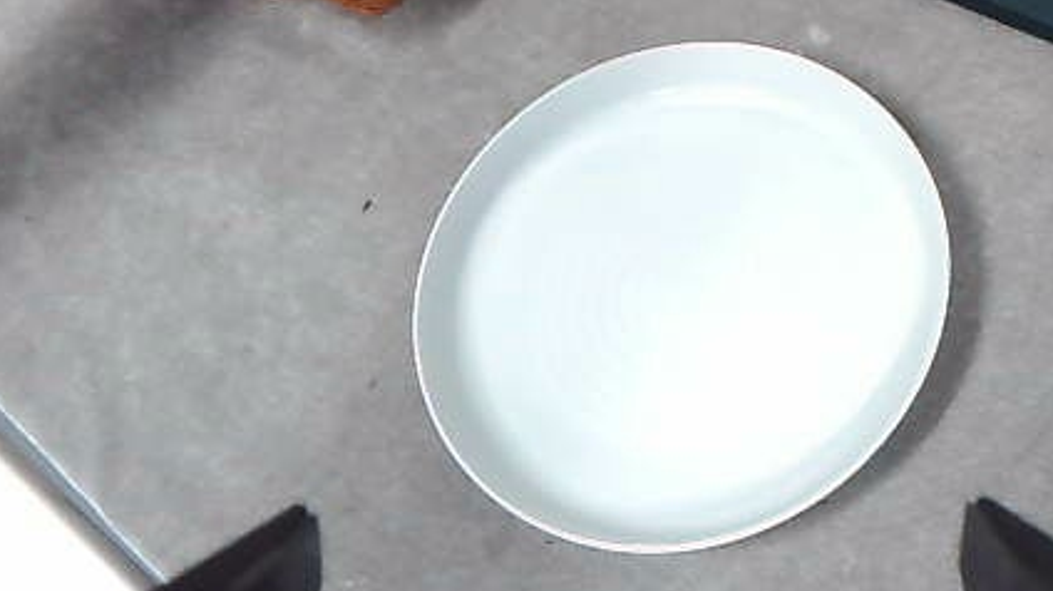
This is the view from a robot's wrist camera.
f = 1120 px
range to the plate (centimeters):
38.6
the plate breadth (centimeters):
18.6
